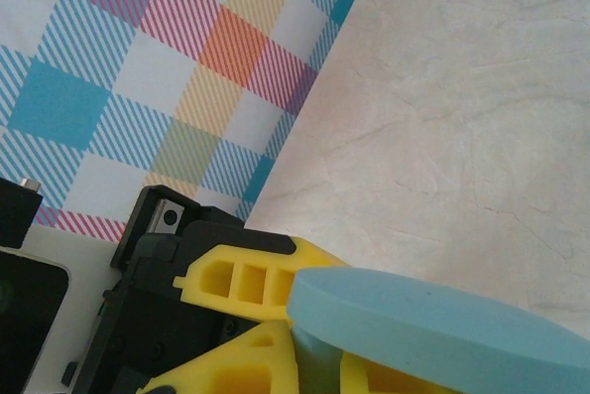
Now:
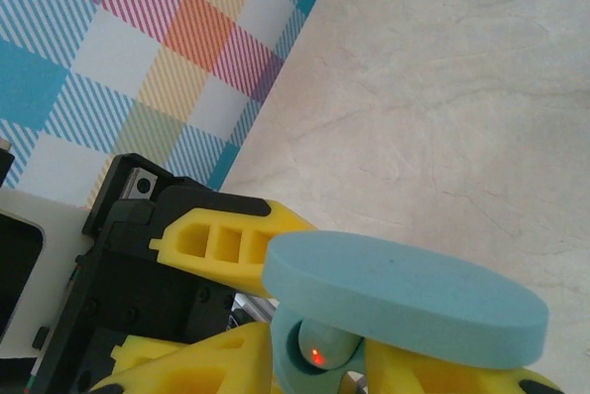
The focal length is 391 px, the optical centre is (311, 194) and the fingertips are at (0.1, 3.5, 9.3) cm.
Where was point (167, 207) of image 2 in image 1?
[191, 244]
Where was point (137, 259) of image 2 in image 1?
[161, 297]
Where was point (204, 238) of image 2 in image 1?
[228, 276]
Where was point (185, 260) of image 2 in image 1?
[209, 299]
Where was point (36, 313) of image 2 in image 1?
[64, 349]
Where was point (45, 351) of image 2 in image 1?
[72, 388]
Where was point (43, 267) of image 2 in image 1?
[69, 305]
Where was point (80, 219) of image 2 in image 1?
[109, 253]
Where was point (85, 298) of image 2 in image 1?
[111, 334]
